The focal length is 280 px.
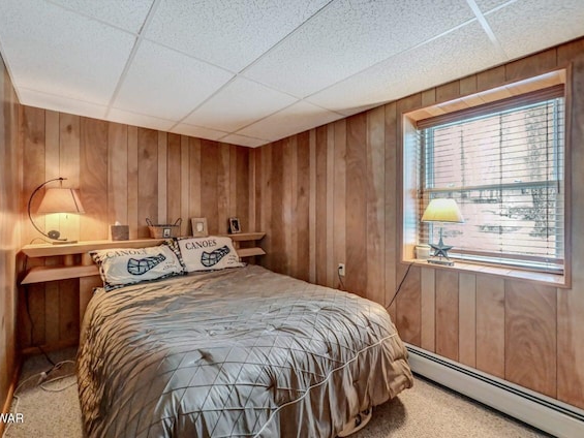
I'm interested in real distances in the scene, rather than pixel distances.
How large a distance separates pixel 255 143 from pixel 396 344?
2777 mm

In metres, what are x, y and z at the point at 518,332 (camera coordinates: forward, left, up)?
(1.77, -1.39, -0.70)

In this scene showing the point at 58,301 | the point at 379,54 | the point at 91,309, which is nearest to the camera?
the point at 379,54

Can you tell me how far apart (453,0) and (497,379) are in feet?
7.06

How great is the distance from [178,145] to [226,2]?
2184 millimetres

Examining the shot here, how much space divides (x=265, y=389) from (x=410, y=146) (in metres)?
2.10

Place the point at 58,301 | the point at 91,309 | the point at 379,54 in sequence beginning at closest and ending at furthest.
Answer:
the point at 379,54, the point at 91,309, the point at 58,301

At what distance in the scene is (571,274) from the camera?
63.0 inches

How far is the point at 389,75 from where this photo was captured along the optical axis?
1.91 metres

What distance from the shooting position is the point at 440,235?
2237 mm

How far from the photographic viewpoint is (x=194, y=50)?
5.09ft

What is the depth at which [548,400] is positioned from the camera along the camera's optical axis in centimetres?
165

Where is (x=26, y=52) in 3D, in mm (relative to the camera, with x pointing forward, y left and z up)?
(1515, 1541, 967)

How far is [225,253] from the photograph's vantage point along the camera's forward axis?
113 inches

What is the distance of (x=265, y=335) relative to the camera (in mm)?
1354

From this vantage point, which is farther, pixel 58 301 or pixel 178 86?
pixel 58 301

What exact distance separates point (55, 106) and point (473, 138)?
347 centimetres

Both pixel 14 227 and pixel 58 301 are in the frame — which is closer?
pixel 14 227

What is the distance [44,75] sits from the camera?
5.85 ft

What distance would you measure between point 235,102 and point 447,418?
105 inches

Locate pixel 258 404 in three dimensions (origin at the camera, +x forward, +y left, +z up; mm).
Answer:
(1097, 135, -742)

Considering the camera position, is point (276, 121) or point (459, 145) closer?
point (459, 145)

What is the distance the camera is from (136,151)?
2.85 metres
